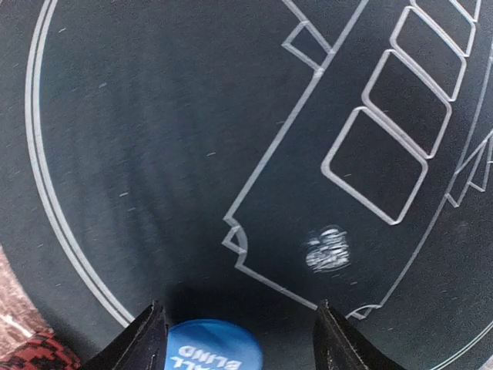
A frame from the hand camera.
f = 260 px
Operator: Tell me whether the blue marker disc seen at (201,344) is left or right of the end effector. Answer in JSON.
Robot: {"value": "left"}
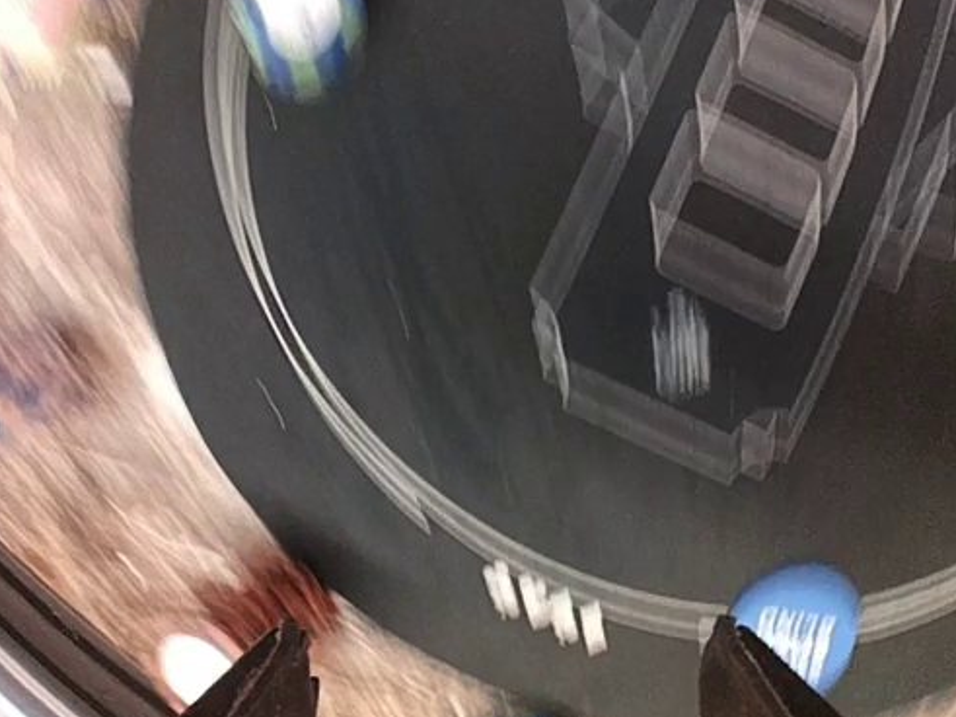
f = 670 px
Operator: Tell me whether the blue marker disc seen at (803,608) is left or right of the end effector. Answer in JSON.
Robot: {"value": "right"}
